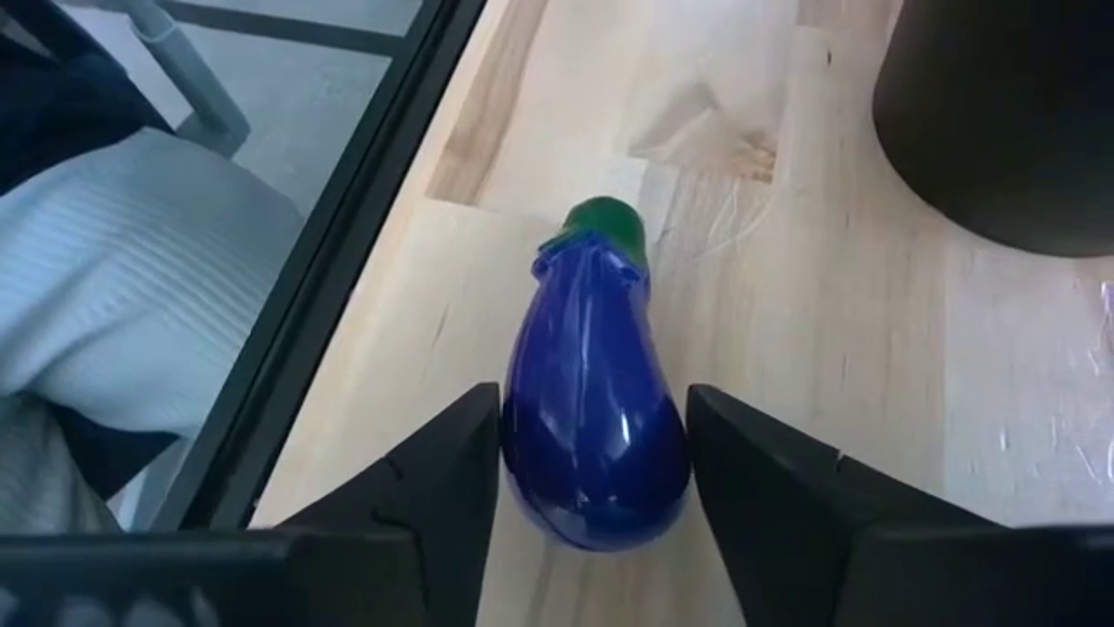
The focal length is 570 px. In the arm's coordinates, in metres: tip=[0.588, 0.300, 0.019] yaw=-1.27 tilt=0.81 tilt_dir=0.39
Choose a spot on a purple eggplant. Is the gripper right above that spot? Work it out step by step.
Purple eggplant: at (592, 427)
Where the gripper would land: (607, 407)
Offset right in the picture ≈ -0.002 m
Offset up in the picture ≈ -0.008 m
Picture right, in the arm's axes = (cos(yaw), sin(yaw)) = (cos(-1.27), sin(-1.27)) = (0.296, -0.955)
Picture up, in the arm's axes = (-sin(yaw), cos(yaw)) = (0.955, 0.296)
Move = offset right · picture right + offset up · picture up = -0.002 · (0.296, -0.955) + (-0.008) · (0.955, 0.296) = (-0.008, 0.000) m
New position = tip + move = (0.588, 0.300) + (-0.008, 0.000) = (0.580, 0.300) m
Length of the move = √((-0.008)² + 0.000²) = 0.008 m
Lined up (within 0.02 m)? 0.008 < 0.02, so yes
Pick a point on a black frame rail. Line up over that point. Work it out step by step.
Black frame rail: at (348, 262)
Where the gripper would land: (607, 407)
Offset right in the picture ≈ -0.064 m
Offset up in the picture ≈ 0.043 m
Picture right, in the arm's axes = (cos(yaw), sin(yaw)) = (cos(-1.27), sin(-1.27)) = (0.296, -0.955)
Picture up, in the arm's axes = (-sin(yaw), cos(yaw)) = (0.955, 0.296)
Move = offset right · picture right + offset up · picture up = -0.064 · (0.296, -0.955) + 0.043 · (0.955, 0.296) = (0.022, 0.074) m
New position = tip + move = (0.588, 0.300) + (0.022, 0.074) = (0.610, 0.374) m
Length of the move = √(0.022² + 0.074²) = 0.077 m
Lined up before the move (within 0.02 m)? 0.077 ≥ 0.02, so no
